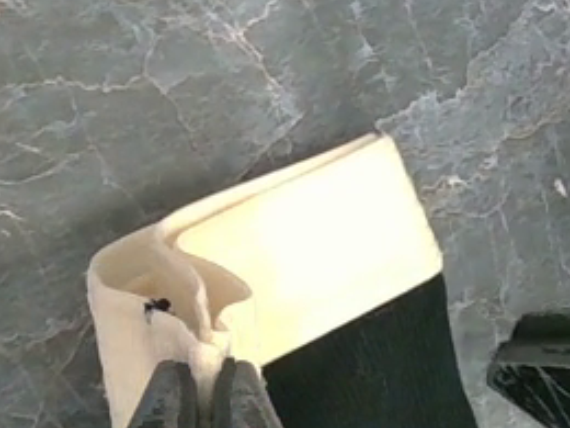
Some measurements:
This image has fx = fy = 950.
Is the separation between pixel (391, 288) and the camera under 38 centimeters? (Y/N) Y.
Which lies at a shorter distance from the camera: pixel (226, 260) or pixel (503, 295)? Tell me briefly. For pixel (226, 260) versus pixel (503, 295), closer to the camera is pixel (226, 260).
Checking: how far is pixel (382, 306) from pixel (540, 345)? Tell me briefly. The straight-line distance between pixel (382, 306) and pixel (540, 345) is 3.7 centimeters.
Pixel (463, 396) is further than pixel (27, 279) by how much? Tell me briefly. Behind pixel (27, 279), at a greater camera distance, sits pixel (463, 396), by 4.7 centimeters.
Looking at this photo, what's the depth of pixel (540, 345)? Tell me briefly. Pixel (540, 345) lies at roughly 22.1 centimeters from the camera.
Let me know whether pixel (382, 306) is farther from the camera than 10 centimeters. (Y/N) Y.
